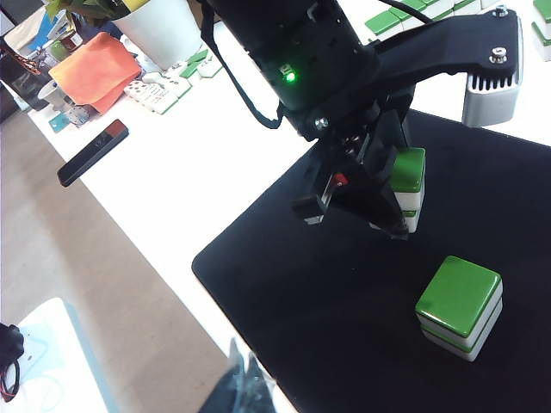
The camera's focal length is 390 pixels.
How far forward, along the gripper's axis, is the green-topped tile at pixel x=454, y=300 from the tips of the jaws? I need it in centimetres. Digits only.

10.7

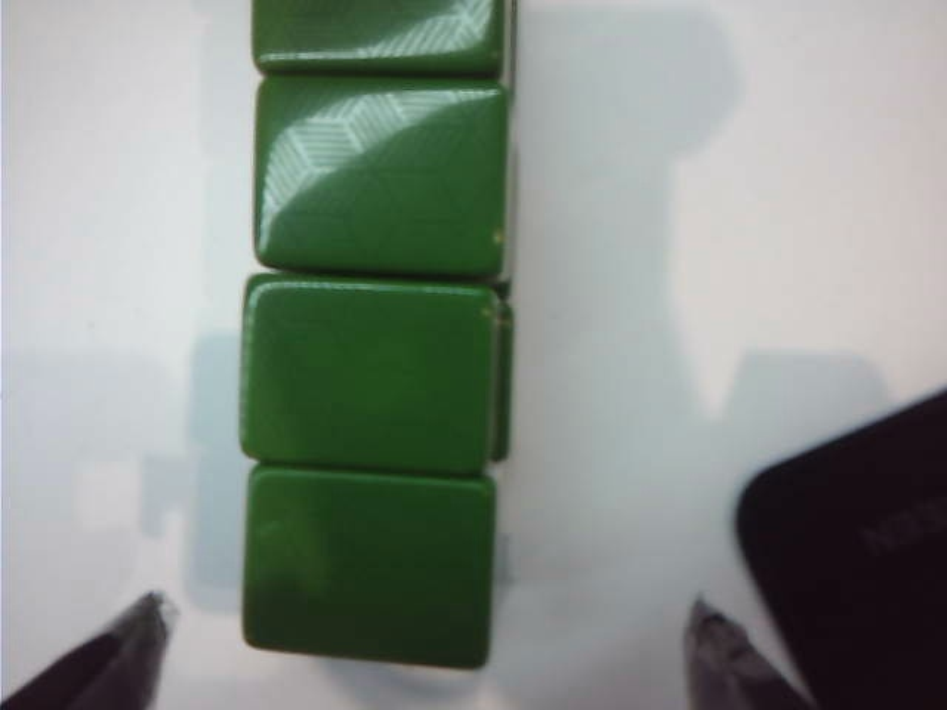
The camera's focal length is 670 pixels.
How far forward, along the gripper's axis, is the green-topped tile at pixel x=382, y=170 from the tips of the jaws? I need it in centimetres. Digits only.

4.9

